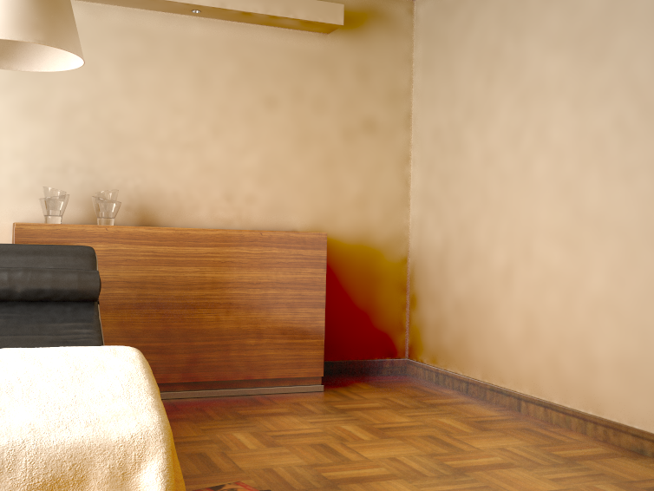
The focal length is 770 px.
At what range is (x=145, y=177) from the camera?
14.4 feet

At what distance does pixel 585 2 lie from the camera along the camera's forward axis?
11.9 ft

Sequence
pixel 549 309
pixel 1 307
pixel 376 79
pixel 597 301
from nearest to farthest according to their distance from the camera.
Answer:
pixel 1 307 < pixel 597 301 < pixel 549 309 < pixel 376 79

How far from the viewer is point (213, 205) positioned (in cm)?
455

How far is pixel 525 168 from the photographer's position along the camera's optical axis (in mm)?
4019

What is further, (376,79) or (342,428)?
(376,79)

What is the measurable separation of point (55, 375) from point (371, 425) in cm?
189

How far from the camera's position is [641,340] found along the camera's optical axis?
3.32 m

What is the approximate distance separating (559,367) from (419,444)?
0.90 metres

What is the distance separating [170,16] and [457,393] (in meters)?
2.75

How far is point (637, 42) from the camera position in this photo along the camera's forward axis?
10.9ft

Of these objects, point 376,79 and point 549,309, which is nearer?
point 549,309

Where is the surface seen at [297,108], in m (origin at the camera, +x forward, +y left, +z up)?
(4.75, 0.19, 0.86)

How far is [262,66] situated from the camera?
15.3 ft

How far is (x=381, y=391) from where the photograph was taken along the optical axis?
4440 mm

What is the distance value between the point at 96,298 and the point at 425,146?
8.32 feet

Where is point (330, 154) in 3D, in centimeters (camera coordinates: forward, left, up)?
(485, -2, 58)

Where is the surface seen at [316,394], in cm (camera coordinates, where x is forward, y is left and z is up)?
(430, 6, -82)

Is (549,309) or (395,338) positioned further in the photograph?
(395,338)

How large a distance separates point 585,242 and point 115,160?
2.55 m

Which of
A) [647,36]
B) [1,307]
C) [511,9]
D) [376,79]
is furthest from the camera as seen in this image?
[376,79]

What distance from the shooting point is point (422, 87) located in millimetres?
4965

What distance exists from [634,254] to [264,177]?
220cm
